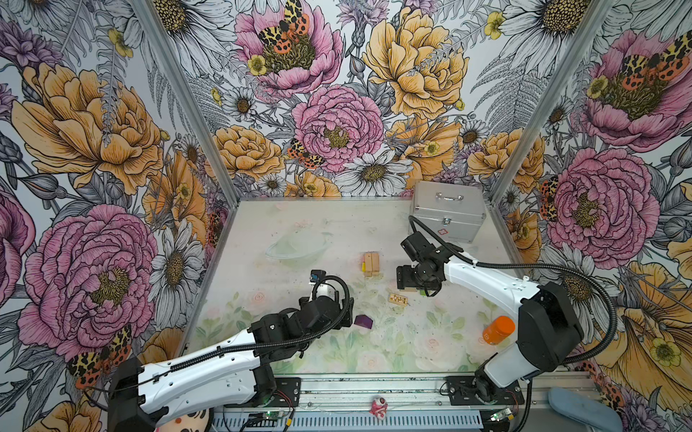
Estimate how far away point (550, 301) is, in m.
0.491
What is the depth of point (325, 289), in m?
0.674
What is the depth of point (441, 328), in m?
0.875
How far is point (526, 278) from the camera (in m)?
0.495
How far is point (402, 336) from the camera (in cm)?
85.7
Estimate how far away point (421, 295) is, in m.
0.942
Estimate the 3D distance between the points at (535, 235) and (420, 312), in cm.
52.5
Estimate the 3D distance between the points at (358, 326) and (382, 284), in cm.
17.1
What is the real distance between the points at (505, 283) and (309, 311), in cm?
37.7
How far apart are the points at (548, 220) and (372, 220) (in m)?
0.632
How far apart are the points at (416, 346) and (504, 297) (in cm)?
42.5
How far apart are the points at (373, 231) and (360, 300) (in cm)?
30.8
